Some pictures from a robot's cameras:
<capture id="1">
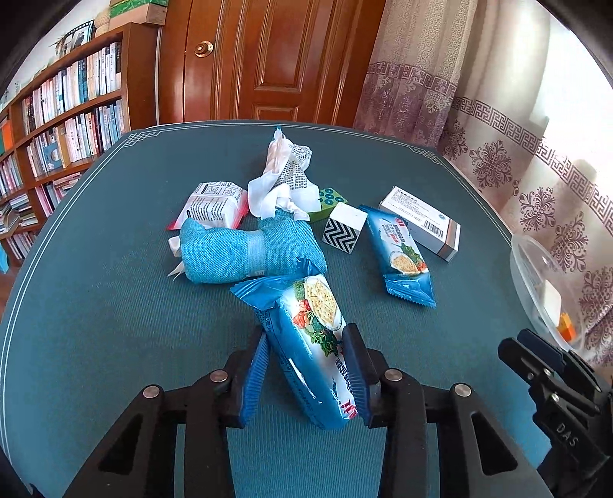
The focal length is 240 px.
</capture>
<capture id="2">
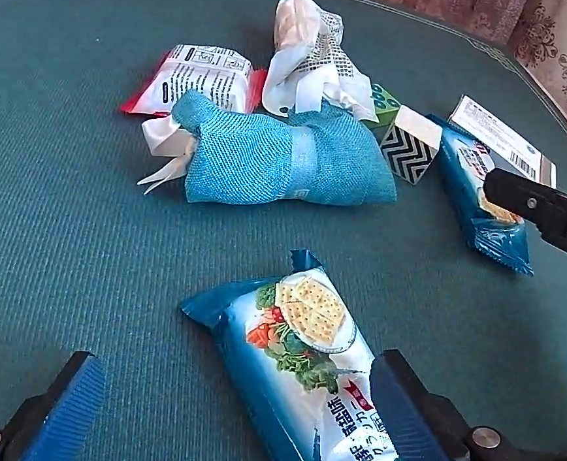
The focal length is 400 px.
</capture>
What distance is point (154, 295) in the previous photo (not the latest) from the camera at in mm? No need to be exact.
155

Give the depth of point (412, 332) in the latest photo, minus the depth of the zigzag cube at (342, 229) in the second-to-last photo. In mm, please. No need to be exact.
-30

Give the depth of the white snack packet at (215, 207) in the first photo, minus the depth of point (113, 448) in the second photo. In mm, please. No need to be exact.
79

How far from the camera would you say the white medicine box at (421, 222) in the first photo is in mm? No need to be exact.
237

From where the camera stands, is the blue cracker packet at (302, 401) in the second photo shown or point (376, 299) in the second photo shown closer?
blue cracker packet at (302, 401) in the second photo shown

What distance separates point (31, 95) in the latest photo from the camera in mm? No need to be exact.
195

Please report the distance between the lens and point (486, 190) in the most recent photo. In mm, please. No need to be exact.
198

